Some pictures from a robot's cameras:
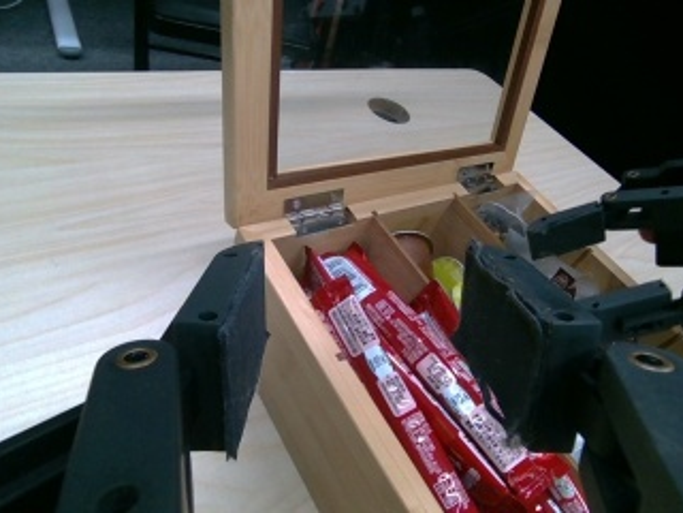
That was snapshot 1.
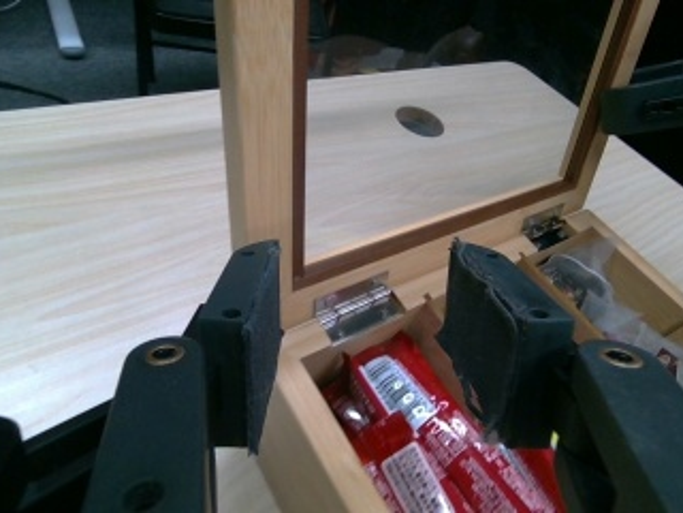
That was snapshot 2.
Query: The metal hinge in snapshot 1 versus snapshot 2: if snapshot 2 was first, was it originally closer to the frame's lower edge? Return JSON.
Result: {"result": "yes"}
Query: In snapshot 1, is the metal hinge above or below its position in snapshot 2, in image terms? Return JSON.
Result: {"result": "above"}
